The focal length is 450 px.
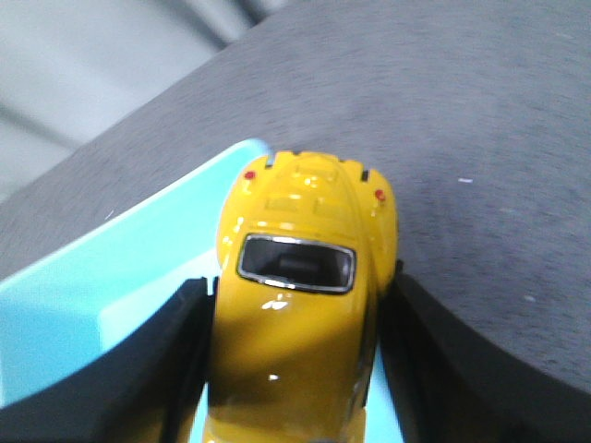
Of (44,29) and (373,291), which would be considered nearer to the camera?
(373,291)

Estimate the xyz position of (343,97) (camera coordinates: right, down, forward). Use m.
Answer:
(0.042, -0.092, 0.402)

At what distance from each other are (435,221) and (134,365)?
0.965ft

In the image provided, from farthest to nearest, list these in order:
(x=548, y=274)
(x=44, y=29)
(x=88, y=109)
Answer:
(x=88, y=109) > (x=44, y=29) > (x=548, y=274)

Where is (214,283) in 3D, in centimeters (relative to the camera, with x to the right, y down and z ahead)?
(-2.5, 2.5, 13.8)

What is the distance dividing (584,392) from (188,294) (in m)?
0.078

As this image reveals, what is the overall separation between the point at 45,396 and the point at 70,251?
279 mm

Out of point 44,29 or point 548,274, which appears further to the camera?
point 44,29

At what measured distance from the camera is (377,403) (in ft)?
1.011

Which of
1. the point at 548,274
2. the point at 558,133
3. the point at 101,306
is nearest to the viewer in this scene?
the point at 548,274

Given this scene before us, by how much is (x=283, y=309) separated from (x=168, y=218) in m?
0.243

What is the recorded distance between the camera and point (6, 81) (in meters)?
0.411

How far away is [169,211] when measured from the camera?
31.9 centimetres

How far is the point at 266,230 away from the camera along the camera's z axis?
104mm

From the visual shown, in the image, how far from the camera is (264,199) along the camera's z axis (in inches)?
4.27

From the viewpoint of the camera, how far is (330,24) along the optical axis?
432 mm

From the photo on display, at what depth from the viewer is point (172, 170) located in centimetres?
44.6

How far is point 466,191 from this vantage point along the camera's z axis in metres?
0.338

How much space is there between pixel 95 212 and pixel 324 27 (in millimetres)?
292

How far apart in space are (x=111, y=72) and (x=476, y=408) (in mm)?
451

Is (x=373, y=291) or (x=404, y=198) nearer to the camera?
(x=373, y=291)

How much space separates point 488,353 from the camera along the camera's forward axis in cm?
7.9

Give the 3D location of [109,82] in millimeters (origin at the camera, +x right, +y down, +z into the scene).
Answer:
(-184, -116, 448)
